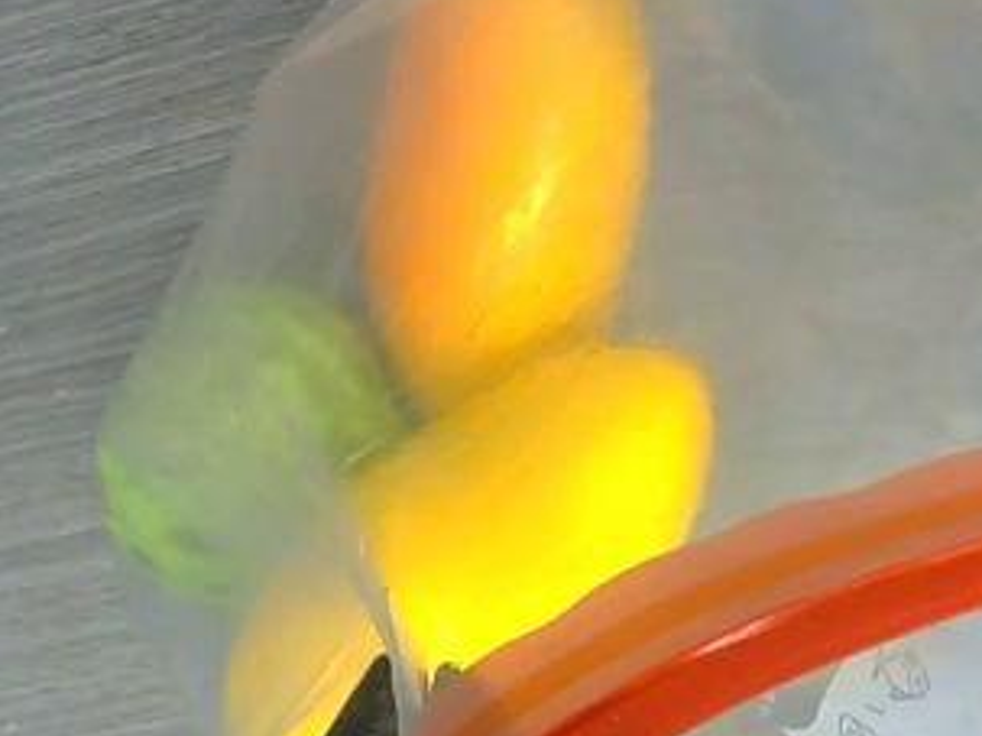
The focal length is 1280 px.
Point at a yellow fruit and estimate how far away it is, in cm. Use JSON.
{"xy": [507, 186], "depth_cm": 30.3}
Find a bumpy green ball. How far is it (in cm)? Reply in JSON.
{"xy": [254, 397], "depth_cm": 33.4}
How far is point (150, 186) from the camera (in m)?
0.33
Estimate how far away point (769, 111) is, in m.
0.32
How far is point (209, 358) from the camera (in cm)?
34.0
